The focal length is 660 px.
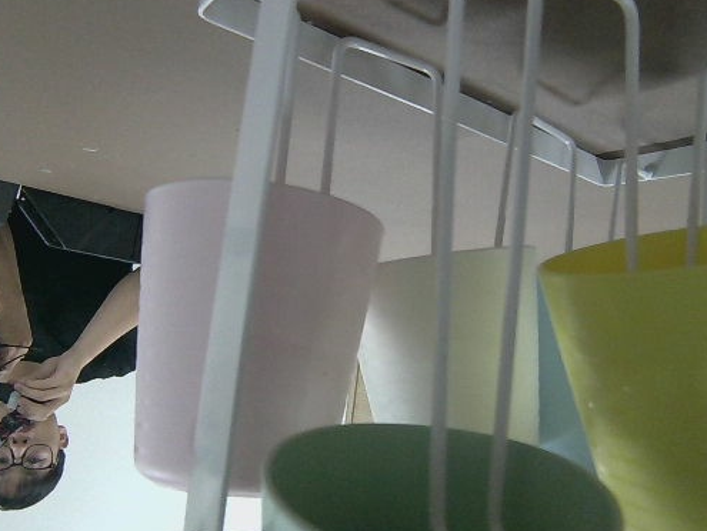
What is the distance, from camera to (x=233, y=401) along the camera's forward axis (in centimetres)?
14.4

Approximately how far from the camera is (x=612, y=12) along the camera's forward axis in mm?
210

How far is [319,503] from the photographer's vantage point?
155 millimetres

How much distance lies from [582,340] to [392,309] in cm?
7.4

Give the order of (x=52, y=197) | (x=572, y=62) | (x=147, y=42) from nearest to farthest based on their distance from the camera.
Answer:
(x=572, y=62)
(x=147, y=42)
(x=52, y=197)

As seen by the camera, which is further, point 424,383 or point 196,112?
point 196,112

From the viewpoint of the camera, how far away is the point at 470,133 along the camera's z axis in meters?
0.329

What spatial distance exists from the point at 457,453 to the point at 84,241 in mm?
544

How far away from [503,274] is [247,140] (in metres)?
0.099

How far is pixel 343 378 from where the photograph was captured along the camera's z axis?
7.45 inches

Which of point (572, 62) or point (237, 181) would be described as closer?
point (237, 181)

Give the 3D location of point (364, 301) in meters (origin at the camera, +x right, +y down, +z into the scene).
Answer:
(0.003, 0.011, 0.198)

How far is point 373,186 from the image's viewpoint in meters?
0.446

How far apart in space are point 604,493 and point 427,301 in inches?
3.58

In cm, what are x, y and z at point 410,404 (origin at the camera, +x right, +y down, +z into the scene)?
(1.9, 4.7, 22.2)

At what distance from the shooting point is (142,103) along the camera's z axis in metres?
0.350

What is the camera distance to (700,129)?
21.1cm

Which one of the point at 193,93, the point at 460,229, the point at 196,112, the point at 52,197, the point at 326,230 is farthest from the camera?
the point at 52,197

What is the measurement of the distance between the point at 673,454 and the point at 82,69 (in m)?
0.293

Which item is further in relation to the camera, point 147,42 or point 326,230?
point 147,42

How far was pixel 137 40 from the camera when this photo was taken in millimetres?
277

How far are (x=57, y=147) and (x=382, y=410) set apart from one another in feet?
1.083

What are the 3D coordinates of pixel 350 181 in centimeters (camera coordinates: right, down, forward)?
(-0.2, -5.6, 44.5)
